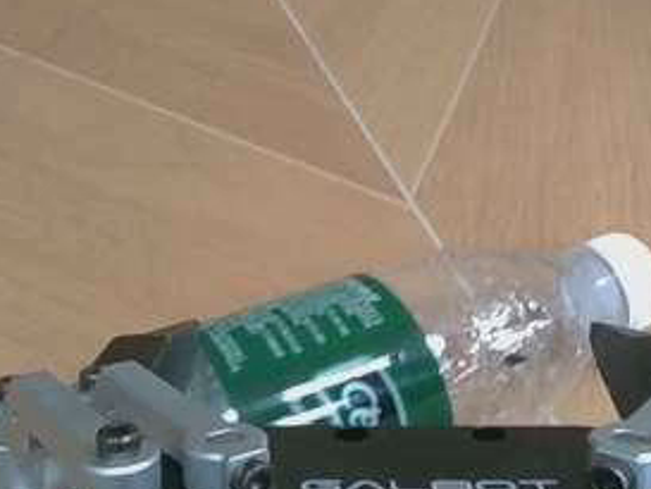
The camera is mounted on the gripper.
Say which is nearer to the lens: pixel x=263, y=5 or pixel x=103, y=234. pixel x=103, y=234
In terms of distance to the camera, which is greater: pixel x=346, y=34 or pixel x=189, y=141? pixel x=346, y=34
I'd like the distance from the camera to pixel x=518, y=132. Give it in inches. about 15.4 inches
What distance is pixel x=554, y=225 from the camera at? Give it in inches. about 14.1 inches
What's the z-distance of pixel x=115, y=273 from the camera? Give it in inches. about 12.3 inches
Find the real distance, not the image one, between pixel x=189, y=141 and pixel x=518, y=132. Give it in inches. about 5.4 inches
